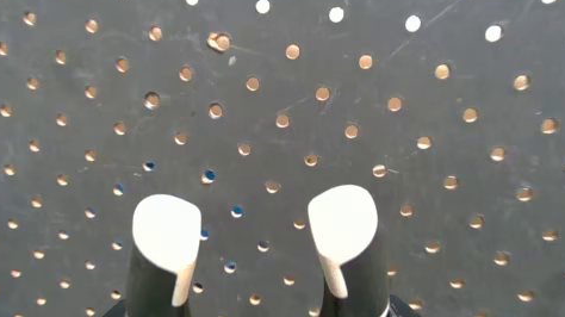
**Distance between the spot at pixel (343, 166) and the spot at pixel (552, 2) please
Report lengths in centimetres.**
8.9 cm

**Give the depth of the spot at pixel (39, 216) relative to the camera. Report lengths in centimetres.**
17.1 cm

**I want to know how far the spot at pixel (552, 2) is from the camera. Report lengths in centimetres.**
14.2 cm

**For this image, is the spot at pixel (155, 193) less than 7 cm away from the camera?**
No

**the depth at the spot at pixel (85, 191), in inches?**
6.6 in

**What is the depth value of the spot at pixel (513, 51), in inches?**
5.7 in

